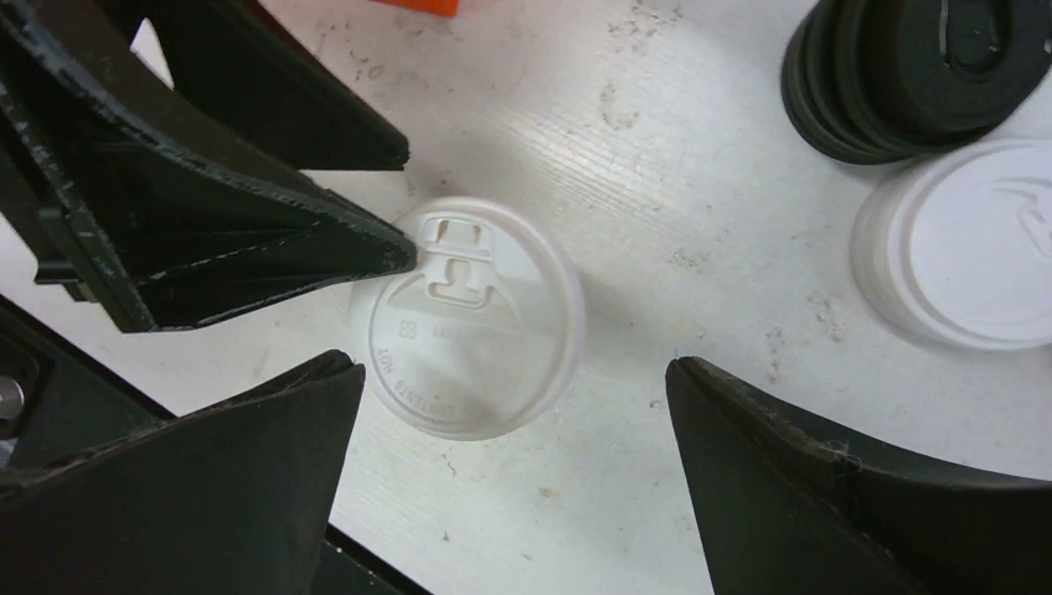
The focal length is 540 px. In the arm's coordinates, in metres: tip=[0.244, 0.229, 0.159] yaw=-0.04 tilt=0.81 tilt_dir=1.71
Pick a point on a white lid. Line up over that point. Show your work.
White lid: at (469, 335)
Spot straight below the gripper: (529, 344)
Error right in the picture: about -0.021 m
Error up in the picture: about 0.002 m
Picture right, in the arm's axes = (cos(yaw), sin(yaw)) = (cos(-0.04), sin(-0.04)) = (0.999, -0.040)
Picture up, in the arm's axes = (-sin(yaw), cos(yaw)) = (0.040, 0.999)
Move = error right * picture right + error up * picture up = -0.021 * (0.999, -0.040) + 0.002 * (0.040, 0.999) = (-0.021, 0.003) m
Goal = tip + move = (0.244, 0.229) + (-0.021, 0.003) = (0.223, 0.232) m
Length of the move = sqrt((-0.021)^2 + 0.003^2) = 0.021 m
Lined up before moving (within 0.02 m)? 0.021 >= 0.02, so no
